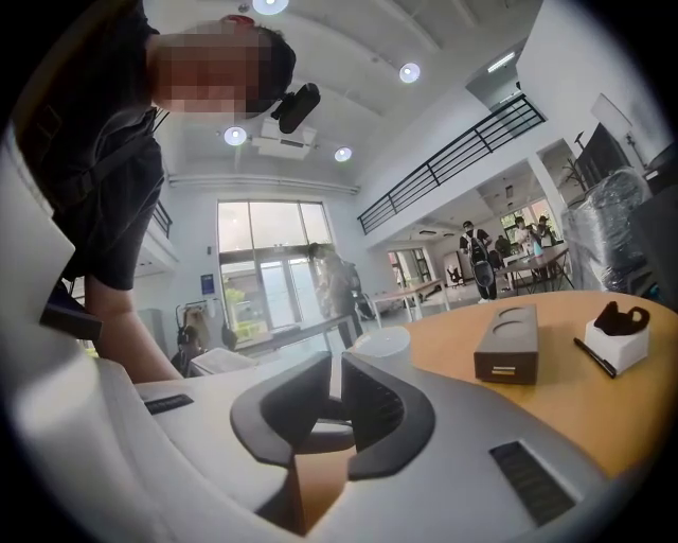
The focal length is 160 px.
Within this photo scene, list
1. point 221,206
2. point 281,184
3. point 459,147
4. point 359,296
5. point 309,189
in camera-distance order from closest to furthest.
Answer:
point 359,296, point 459,147, point 221,206, point 281,184, point 309,189

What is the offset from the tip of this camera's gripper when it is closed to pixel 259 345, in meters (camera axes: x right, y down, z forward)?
(-0.842, 0.745, 1.378)

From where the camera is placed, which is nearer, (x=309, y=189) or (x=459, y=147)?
(x=459, y=147)

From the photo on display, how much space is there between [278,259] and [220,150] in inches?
169.12

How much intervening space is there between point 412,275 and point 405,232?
2636mm

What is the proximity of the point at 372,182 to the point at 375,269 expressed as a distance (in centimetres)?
367.3

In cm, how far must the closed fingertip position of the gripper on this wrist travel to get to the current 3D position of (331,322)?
199.4

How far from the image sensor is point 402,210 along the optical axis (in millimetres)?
5196

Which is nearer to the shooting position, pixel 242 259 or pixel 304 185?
pixel 242 259

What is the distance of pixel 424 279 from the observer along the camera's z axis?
303.18 inches

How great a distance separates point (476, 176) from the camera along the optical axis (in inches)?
119.88

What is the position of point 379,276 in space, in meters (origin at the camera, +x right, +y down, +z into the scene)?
(1.740, 0.291, 6.762)

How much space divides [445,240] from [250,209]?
8946mm

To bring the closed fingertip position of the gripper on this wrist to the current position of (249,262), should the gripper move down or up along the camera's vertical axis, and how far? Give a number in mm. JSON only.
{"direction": "up", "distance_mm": 279}

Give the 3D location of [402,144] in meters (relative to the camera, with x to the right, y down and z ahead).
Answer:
(2.231, -4.459, 4.618)

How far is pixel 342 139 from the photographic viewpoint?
16.407 ft

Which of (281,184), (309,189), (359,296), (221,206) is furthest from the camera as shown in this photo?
(309,189)

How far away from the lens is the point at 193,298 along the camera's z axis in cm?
333.8

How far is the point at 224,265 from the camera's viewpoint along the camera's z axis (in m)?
4.237

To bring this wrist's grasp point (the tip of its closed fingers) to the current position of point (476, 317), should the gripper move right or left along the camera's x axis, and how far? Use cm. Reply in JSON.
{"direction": "right", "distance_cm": 65.5}

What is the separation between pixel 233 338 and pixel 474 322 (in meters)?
4.951

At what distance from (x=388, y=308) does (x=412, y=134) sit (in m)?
6.356

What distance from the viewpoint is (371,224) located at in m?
6.534

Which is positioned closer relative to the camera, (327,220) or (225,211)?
(225,211)

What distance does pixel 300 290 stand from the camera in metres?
5.412

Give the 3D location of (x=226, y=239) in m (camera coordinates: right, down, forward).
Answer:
(-3.593, -0.964, 4.383)

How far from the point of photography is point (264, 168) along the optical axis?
483.1 cm
